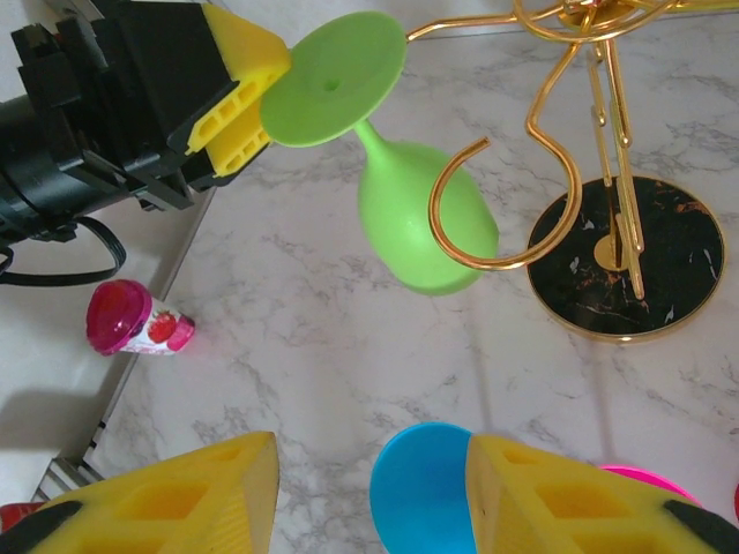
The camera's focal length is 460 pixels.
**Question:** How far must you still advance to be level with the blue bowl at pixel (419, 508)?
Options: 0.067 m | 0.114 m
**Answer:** 0.114 m

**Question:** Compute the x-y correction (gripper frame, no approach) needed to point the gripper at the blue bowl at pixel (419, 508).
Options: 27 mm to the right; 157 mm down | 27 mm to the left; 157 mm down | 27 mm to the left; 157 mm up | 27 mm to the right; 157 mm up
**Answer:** 27 mm to the right; 157 mm down

